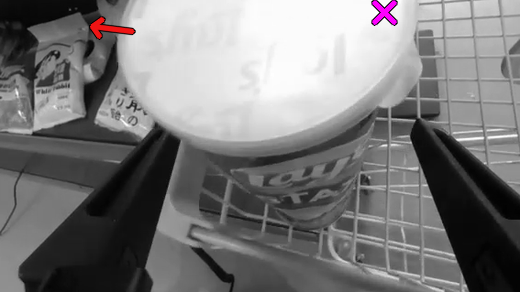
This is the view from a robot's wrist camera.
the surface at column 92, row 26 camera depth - 61 centimeters
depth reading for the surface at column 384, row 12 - 7 centimeters
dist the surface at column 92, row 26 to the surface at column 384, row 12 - 68 centimeters
